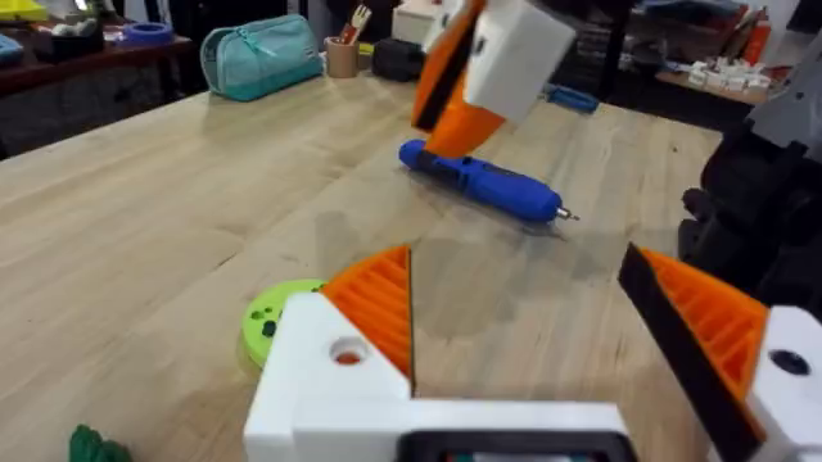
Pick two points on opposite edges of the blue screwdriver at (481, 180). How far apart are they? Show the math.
Physical size: about 21.7 cm
Edges: (400, 148), (569, 216)
Size in the image = sqrt((569 - 400)^2 + (216 - 148)^2) = 182 px
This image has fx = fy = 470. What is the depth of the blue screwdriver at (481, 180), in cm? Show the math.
Depth = focal length * physical size / size in the image = 470 * 21.7 / 182 = 56.0 cm
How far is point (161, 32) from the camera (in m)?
1.412
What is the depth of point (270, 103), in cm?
73.6
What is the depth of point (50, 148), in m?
0.555
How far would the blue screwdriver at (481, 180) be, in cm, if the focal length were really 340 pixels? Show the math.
Depth = focal length * physical size / size in the image = 340 * 21.7 / 182 = 40.5 cm
